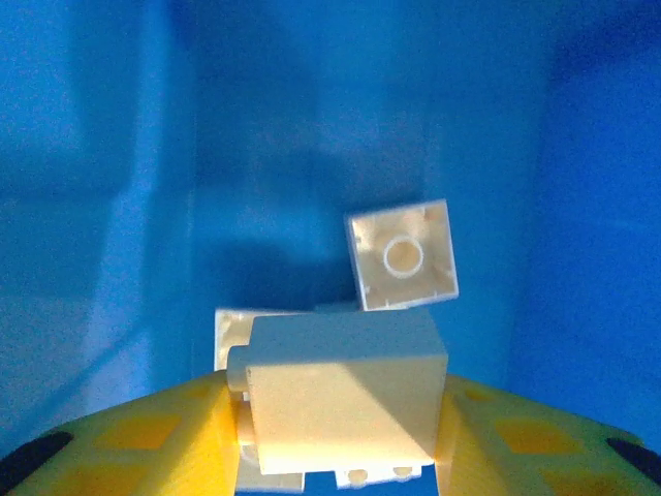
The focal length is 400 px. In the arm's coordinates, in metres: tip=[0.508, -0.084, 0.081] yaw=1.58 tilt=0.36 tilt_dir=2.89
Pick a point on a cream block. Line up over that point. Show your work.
Cream block: at (341, 388)
Going straight down, the gripper lands at: (335, 395)
Gap right in the picture ≈ 0.001 m
Gap up in the picture ≈ 0.007 m
Picture right, in the arm's axes = (cos(yaw), sin(yaw)) = (cos(1.58), sin(1.58)) = (-0.009, 1.000)
Picture up, in the arm's axes = (-sin(yaw), cos(yaw)) = (-1.000, -0.009)
Move = gap right × picture right + gap up × picture up = 0.001 × (-0.009, 1.000) + 0.007 × (-1.000, -0.009) = (-0.007, 0.001) m
Target = tip + move = (0.508, -0.084) + (-0.007, 0.001) = (0.501, -0.083) m
Length of the move = √((-0.007)² + 0.001²) = 0.007 m
Lined up to begin with (within 0.02 m)? 0.007 < 0.02, so yes
